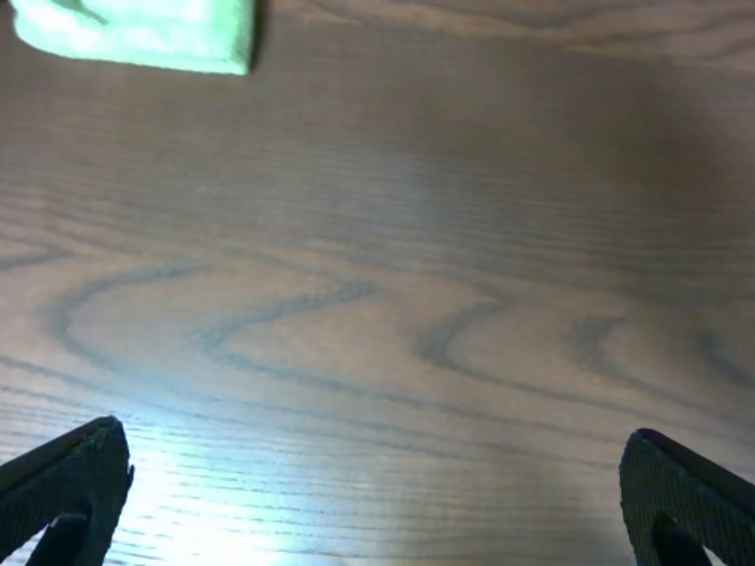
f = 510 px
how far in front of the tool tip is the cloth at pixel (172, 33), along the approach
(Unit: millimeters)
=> Roughly 307 mm.
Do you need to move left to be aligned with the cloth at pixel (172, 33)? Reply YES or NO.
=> YES.
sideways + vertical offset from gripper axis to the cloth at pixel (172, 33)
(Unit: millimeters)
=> 136 mm to the left / 81 mm up.
